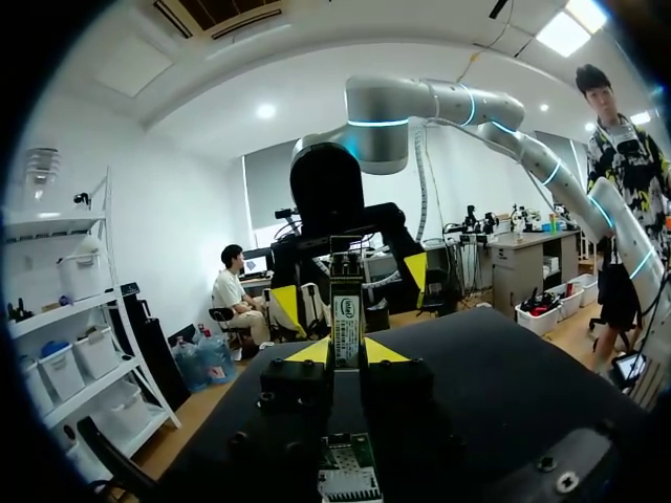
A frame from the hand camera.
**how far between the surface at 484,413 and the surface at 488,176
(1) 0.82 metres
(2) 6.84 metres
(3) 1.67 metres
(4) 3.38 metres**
(4) 3.38 metres

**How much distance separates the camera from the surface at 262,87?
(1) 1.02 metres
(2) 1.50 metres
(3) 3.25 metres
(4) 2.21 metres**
(2) 1.50 metres

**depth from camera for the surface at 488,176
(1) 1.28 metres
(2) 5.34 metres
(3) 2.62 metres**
(3) 2.62 metres

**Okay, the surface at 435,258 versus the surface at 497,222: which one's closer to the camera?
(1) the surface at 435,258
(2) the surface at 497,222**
(2) the surface at 497,222

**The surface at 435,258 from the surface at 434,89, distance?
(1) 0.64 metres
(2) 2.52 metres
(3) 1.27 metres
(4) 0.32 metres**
(2) 2.52 metres

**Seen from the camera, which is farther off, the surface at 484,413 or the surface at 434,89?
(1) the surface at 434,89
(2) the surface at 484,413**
(1) the surface at 434,89

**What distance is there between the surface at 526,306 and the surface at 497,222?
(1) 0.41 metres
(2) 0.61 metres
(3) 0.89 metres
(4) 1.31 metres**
(3) 0.89 metres

